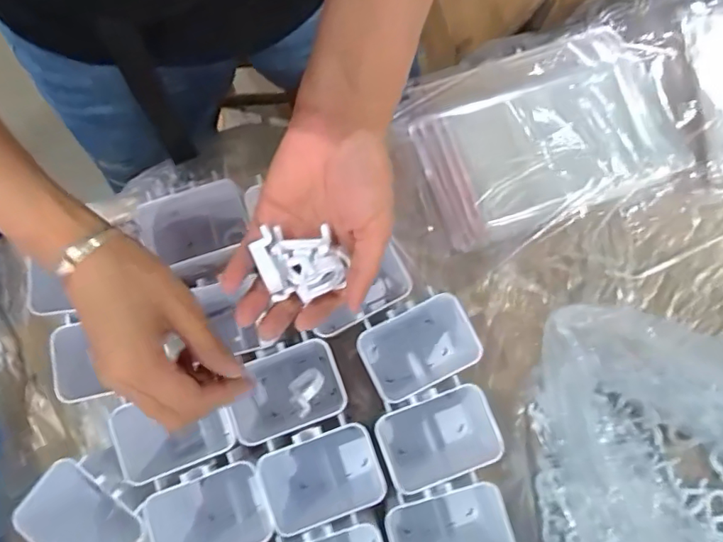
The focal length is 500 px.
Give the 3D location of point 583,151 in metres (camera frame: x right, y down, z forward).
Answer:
(0.238, -0.128, 0.541)

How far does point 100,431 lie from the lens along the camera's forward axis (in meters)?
0.488

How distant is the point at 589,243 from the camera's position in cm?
51.9

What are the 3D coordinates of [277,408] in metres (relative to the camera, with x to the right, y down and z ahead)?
(-0.083, 0.136, 0.500)

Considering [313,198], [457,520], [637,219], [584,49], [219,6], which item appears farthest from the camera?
[584,49]

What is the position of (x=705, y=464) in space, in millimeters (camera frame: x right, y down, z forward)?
(324, 182, 475)

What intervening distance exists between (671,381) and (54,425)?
0.567 meters

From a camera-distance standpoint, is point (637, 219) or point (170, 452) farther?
point (637, 219)

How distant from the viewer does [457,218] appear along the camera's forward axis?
52.9 cm

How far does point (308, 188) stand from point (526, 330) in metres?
0.299

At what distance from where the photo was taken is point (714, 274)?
1.685 ft

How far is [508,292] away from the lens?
1.668 ft

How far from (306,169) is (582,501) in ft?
1.195

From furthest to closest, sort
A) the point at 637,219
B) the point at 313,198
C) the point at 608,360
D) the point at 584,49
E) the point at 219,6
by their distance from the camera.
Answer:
the point at 584,49 > the point at 637,219 > the point at 608,360 > the point at 219,6 > the point at 313,198

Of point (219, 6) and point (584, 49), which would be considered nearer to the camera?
point (219, 6)

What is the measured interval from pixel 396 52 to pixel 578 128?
347 mm

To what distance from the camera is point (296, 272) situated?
0.305 metres

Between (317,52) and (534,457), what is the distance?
1.299 ft

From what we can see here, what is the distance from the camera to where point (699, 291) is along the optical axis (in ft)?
1.674

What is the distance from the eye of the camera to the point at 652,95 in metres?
0.549

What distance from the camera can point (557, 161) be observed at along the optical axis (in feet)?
1.775

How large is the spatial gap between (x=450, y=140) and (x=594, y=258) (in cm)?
19.4
